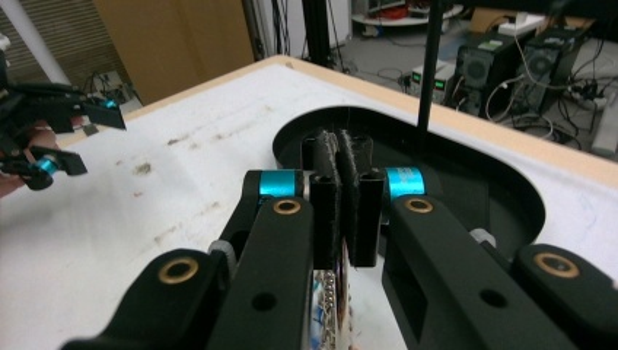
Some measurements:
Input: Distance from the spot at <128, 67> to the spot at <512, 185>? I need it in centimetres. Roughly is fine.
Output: About 190 centimetres apart.
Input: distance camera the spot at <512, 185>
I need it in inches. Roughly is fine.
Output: Roughly 12 inches.
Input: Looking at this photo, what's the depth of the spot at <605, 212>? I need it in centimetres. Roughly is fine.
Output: About 29 centimetres.
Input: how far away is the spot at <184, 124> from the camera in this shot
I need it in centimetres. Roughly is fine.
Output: Looks like 52 centimetres.
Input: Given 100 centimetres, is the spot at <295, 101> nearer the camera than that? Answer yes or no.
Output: yes
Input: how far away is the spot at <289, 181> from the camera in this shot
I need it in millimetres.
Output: It's about 91 millimetres away.
